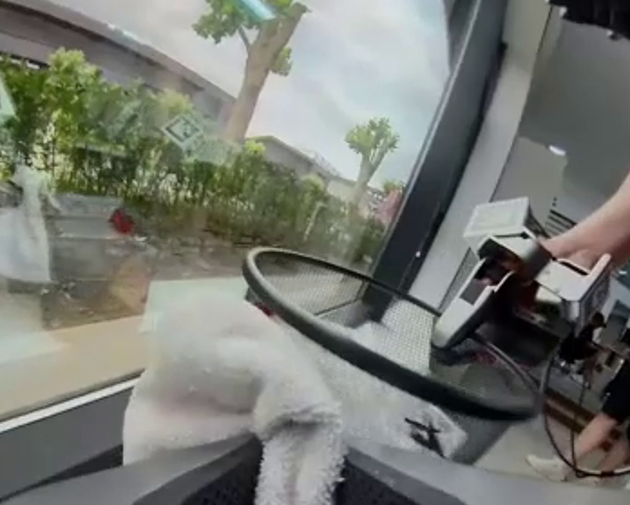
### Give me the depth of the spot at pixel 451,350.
232 mm.

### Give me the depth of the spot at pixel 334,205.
742 mm.

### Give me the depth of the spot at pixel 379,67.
687 mm.

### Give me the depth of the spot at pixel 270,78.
470 mm.

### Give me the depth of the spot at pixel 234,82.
419 mm.

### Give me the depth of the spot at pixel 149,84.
317 mm.

